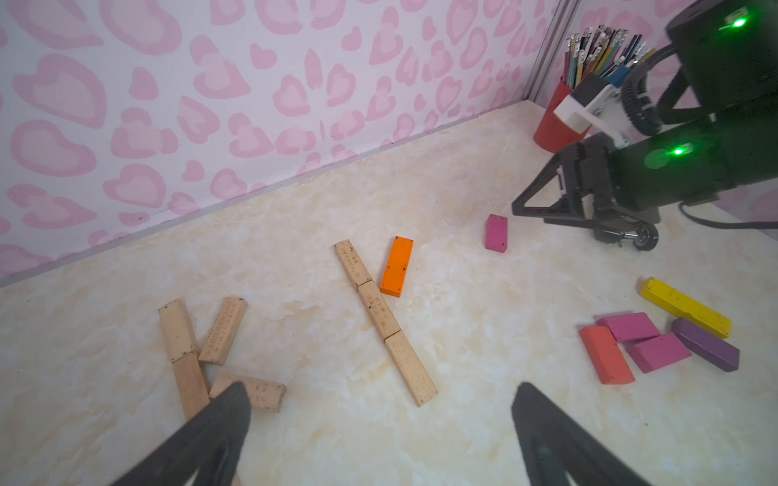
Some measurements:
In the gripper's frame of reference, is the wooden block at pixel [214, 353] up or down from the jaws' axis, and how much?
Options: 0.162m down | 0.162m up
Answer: 0.162m down
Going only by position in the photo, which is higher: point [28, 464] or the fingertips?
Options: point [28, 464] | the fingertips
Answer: the fingertips
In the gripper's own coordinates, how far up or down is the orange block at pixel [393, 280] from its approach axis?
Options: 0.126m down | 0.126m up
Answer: 0.126m down
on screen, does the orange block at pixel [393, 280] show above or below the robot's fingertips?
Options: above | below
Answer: above
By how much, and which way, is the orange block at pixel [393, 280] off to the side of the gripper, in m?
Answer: 0.017m right.
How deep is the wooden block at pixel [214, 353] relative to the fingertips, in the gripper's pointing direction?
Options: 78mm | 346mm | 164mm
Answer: 164mm
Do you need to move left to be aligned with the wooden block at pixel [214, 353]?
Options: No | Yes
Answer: Yes
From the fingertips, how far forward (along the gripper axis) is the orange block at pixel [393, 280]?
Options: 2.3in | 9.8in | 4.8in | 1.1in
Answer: 9.8in
